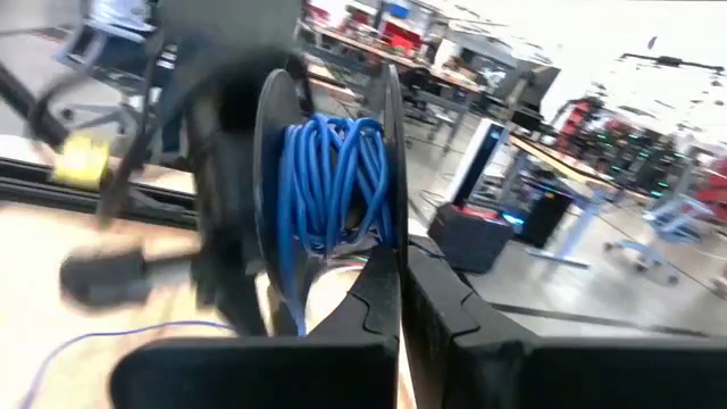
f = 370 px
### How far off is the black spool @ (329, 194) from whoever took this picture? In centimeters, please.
11 centimetres

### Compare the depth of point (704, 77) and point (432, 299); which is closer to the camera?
point (432, 299)

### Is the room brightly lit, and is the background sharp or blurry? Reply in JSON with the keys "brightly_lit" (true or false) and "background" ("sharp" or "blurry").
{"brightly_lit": true, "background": "blurry"}

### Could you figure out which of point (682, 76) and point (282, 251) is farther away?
point (682, 76)

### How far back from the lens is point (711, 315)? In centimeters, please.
309 centimetres

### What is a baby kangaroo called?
A joey

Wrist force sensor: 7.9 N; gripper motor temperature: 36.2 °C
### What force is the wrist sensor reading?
The wrist force sensor reads 7.9 N.

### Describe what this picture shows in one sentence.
A black gripper is at a spool of blue wire above a light-colored table, with a bright workshop full of desks, chairs and equipment behind it.

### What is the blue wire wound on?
The blue wire is wound on a black spool.

